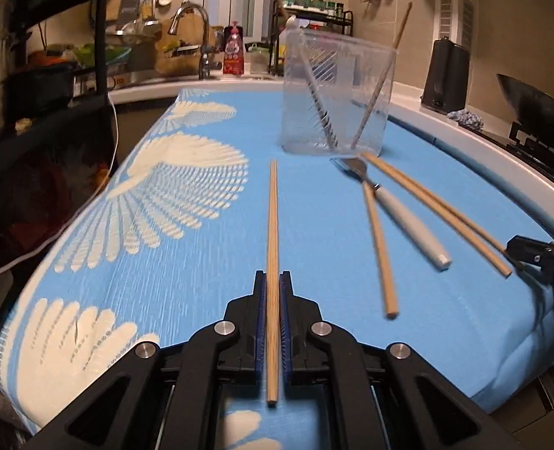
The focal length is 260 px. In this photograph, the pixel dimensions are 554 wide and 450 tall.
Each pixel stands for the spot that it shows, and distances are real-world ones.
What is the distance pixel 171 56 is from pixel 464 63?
3.707 feet

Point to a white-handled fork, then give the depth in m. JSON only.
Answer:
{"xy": [398, 210], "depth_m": 0.189}

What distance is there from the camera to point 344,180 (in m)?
0.254

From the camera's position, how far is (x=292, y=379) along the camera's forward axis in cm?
7.0

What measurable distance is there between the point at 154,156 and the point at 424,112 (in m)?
0.639

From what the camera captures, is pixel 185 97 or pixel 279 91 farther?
pixel 279 91

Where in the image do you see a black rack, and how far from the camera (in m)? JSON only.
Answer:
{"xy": [101, 48], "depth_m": 0.471}

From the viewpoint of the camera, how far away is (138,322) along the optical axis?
10.7 centimetres

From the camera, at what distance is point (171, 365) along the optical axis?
0.223 feet

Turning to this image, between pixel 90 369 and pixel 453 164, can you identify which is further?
pixel 453 164

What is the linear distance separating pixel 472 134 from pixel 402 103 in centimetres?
25.5

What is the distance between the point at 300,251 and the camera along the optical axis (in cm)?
16.2

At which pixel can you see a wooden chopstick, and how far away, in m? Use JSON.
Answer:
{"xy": [272, 227], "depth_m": 0.179}

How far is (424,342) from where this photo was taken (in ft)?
0.348

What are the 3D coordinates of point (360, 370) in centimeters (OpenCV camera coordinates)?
(2.4, 4.2, 6.3)

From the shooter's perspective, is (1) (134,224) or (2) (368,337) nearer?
(2) (368,337)

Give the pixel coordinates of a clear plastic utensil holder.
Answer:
(336, 90)

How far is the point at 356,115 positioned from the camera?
29.5 centimetres

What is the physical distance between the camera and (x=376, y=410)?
0.157ft

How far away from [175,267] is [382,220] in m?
0.159

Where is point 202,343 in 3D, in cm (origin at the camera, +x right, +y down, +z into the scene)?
(-2.4, 3.8, 7.3)
